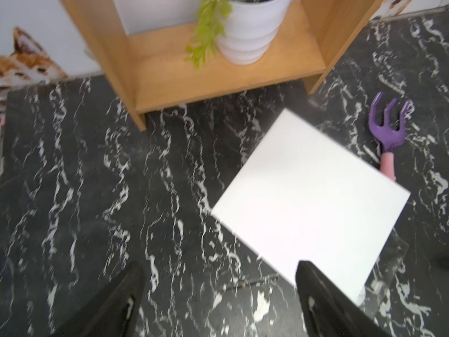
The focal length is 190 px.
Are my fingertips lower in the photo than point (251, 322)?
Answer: no
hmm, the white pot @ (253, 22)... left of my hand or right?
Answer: right
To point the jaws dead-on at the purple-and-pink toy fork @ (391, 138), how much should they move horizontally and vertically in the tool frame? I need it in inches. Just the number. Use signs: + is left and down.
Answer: -13.2, 1.4
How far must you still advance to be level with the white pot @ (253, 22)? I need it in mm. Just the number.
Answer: 228
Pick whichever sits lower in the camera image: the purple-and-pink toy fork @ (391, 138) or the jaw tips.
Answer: the jaw tips
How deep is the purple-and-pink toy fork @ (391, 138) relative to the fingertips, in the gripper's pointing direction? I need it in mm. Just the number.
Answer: 290
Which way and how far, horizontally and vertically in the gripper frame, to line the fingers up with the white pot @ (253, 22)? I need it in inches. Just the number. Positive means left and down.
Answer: -1.6, -5.2
